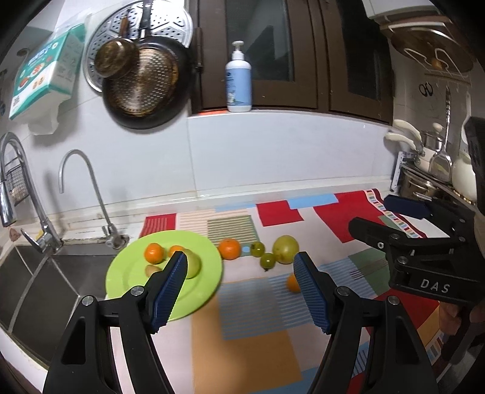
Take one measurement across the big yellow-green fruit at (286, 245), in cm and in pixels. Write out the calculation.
Real size ≈ 5.0 cm
Opposite edges: (278, 261), (292, 236)
Size in pixels = √((292 - 278)² + (261 - 236)²) = 29 px
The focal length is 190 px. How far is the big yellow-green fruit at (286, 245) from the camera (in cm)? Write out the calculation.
Depth = focal length × real size / size in pixels = 190 × 5.0 / 29 = 32.8 cm
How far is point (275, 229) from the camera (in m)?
0.412
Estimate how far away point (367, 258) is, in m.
0.302
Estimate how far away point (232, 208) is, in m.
0.477
